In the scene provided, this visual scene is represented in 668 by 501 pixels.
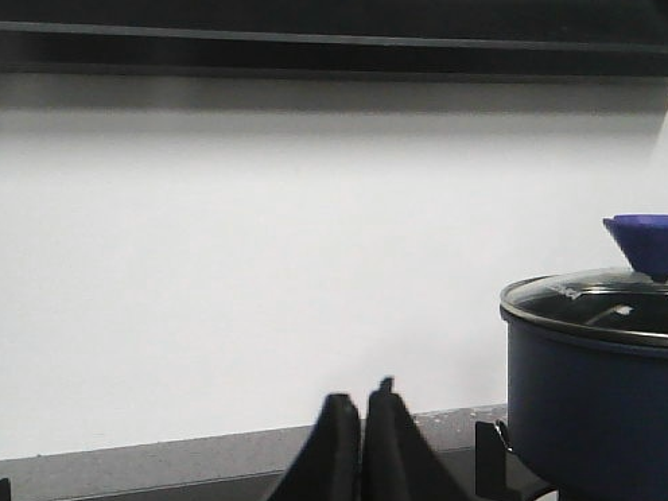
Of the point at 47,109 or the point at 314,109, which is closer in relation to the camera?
the point at 47,109

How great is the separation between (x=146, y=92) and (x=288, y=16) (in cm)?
12.9

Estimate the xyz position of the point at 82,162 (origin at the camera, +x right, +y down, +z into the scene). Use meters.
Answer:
(-0.198, -0.070, 0.533)

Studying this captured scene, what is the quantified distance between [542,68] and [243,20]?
0.24 m

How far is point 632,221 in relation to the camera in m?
0.35

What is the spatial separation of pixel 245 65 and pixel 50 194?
18.6 centimetres

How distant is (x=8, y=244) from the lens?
0.53 meters

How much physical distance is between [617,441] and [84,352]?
0.41 meters

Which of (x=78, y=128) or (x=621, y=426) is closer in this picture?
(x=621, y=426)

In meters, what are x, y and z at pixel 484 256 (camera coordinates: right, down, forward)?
(0.143, 0.006, 0.623)

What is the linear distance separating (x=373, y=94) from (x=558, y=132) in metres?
0.19

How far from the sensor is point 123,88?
534 millimetres

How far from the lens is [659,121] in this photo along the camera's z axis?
0.65 metres

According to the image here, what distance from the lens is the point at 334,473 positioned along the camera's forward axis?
0.08 metres

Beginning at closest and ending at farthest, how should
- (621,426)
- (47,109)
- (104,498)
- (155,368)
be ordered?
(621,426)
(104,498)
(47,109)
(155,368)

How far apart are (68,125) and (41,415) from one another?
23.2 cm

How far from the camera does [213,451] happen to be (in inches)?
21.36

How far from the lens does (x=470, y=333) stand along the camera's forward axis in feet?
2.06

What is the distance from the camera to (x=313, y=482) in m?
0.08

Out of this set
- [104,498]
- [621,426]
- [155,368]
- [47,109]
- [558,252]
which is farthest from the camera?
[558,252]

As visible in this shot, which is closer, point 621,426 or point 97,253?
point 621,426

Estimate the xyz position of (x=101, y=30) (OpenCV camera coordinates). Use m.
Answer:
(-0.160, -0.152, 0.467)

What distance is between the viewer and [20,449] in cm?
54.6
